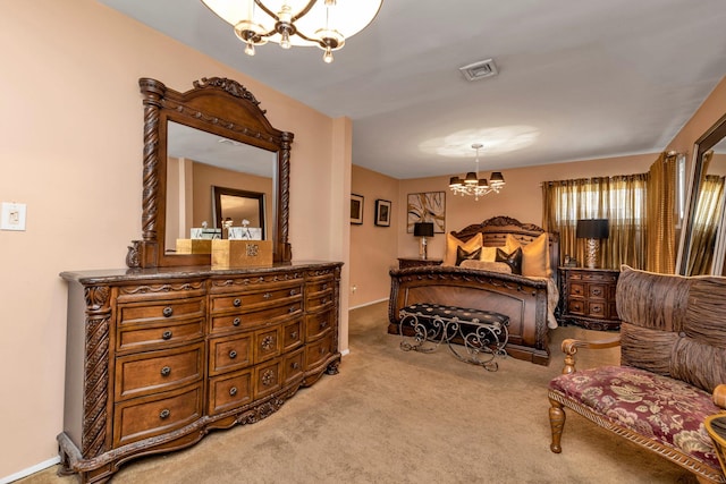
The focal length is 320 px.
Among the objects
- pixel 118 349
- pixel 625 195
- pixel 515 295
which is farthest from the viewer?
pixel 625 195

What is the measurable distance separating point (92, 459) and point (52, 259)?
0.99 meters

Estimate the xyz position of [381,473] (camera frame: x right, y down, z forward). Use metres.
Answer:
(0.09, 1.17, 1.63)

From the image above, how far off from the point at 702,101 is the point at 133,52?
449 cm

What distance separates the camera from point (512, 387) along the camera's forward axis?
264 centimetres

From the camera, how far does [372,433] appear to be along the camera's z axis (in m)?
1.96

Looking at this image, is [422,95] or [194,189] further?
[422,95]

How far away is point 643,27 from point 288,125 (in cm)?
254

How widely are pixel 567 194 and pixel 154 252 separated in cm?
538

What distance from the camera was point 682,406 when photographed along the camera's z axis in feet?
4.71

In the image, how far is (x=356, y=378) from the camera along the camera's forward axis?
2.75 metres

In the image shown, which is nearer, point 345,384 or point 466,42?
point 466,42

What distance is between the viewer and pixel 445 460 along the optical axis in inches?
68.1

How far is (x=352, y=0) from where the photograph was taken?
1218 millimetres

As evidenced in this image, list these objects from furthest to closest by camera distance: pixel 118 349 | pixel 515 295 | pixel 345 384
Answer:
pixel 515 295, pixel 345 384, pixel 118 349

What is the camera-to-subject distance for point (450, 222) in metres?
6.11

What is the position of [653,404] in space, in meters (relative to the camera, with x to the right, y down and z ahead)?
(1.33, 0.74, 1.47)

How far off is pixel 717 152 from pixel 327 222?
132 inches

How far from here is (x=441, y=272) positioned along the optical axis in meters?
3.85

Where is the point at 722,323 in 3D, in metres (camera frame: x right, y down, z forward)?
(1.79, 0.41, 1.61)

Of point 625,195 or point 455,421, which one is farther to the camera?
point 625,195

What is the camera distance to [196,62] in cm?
221

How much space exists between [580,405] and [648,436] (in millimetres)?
291
